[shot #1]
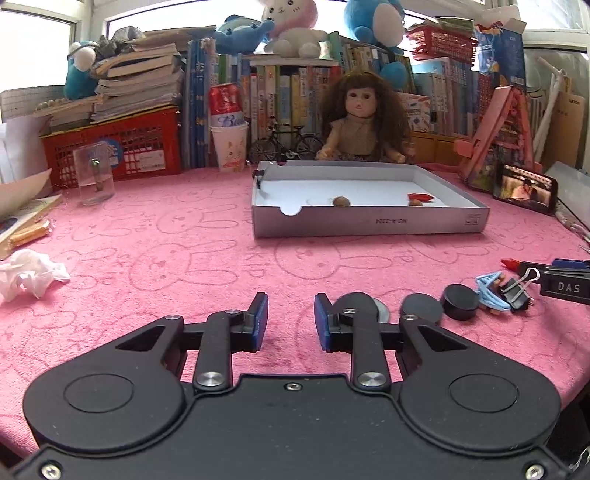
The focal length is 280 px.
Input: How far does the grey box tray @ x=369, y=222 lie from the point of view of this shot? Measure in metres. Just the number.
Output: 0.287
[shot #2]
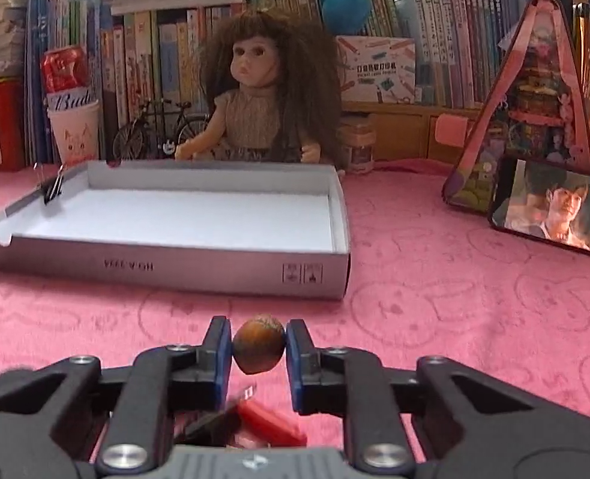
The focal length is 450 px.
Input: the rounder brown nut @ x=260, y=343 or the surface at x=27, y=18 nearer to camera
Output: rounder brown nut @ x=260, y=343
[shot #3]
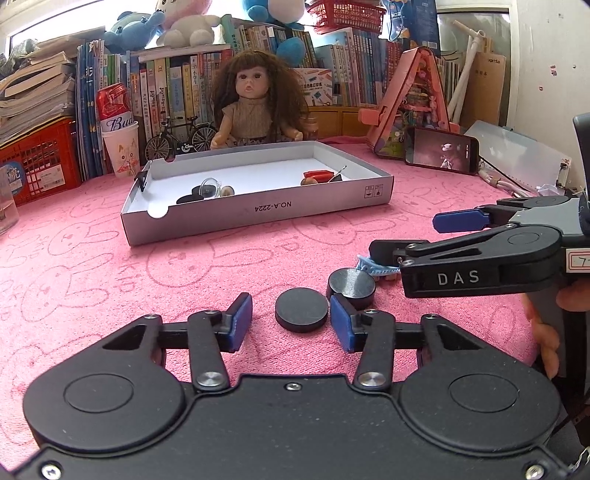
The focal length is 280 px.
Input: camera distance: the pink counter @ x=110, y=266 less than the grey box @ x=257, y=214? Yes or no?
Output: Yes.
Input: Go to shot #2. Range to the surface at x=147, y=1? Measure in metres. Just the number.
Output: 0.581
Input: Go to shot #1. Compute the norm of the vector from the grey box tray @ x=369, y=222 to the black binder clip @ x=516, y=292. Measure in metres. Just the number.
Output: 0.170
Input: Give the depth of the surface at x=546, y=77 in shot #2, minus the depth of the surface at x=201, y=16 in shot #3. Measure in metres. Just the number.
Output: -0.087
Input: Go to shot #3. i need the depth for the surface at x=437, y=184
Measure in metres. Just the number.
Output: 0.407
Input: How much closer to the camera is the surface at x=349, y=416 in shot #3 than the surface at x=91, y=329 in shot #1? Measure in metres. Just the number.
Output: 0.107
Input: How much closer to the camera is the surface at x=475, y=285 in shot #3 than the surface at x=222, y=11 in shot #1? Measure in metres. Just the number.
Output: 0.501
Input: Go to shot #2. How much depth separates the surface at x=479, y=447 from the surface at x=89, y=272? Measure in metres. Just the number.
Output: 0.247
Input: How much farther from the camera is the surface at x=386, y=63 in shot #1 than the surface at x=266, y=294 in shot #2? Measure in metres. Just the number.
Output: 0.282
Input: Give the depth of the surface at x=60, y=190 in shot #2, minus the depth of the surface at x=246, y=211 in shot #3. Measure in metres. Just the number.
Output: 0.179
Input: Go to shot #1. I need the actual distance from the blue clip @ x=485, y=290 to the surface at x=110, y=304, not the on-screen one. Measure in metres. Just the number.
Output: 0.307
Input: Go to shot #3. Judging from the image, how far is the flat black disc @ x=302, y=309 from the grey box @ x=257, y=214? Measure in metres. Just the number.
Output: 0.128
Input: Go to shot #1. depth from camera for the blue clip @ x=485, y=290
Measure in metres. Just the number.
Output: 0.184
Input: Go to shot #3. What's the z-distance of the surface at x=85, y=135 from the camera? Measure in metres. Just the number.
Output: 0.426
